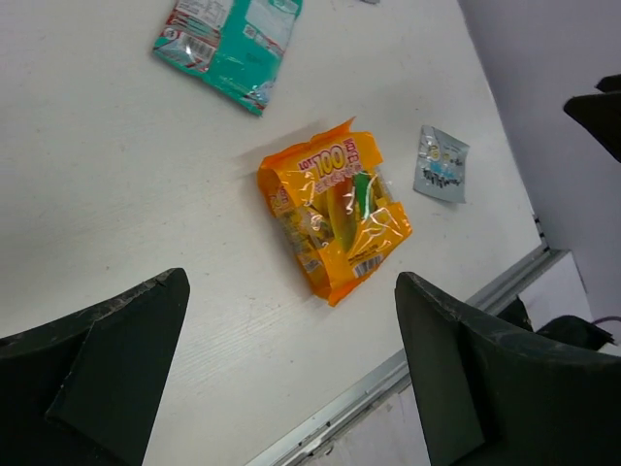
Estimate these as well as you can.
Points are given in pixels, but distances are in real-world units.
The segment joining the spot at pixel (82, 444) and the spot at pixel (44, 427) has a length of 16 mm.
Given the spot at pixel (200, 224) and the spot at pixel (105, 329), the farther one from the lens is the spot at pixel (200, 224).
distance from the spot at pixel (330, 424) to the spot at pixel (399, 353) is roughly 131 mm
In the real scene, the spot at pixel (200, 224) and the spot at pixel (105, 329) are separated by 319 mm, point to point.
